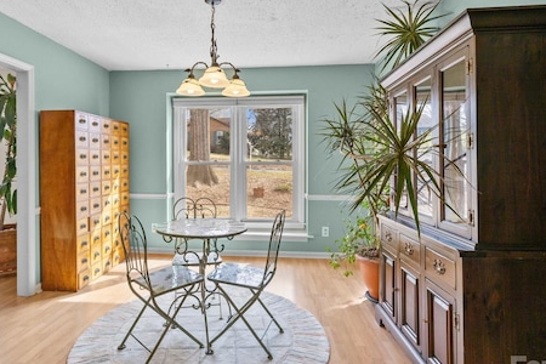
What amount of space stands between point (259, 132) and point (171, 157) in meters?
1.28

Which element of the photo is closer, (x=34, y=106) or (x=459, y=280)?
(x=459, y=280)

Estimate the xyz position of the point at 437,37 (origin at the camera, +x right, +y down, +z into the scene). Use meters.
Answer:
(0.85, -0.76, 1.92)

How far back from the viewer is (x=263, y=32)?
11.2 feet

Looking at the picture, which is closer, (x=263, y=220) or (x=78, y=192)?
(x=78, y=192)

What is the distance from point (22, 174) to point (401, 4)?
3677mm

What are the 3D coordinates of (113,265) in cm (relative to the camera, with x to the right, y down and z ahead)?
(-196, 101, 431)

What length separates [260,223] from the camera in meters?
5.05

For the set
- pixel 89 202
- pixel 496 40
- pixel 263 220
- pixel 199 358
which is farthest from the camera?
pixel 263 220

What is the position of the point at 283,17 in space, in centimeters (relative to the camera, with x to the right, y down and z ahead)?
(8, -142, 307)

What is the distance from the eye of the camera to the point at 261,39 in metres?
3.61

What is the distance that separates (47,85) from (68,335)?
7.93 ft

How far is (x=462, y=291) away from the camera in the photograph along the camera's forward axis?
1723 millimetres

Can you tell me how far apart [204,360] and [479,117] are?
208 centimetres

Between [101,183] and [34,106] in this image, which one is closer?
[34,106]

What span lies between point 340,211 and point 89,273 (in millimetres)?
3067

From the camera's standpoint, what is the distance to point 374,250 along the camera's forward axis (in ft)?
11.6

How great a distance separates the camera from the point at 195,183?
5.06 m

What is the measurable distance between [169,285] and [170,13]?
2.17 m

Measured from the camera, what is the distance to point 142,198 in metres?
4.87

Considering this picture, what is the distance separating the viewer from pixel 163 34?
3.38 m

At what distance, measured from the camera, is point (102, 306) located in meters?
3.17

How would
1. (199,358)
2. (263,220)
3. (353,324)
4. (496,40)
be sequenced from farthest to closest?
1. (263,220)
2. (353,324)
3. (199,358)
4. (496,40)
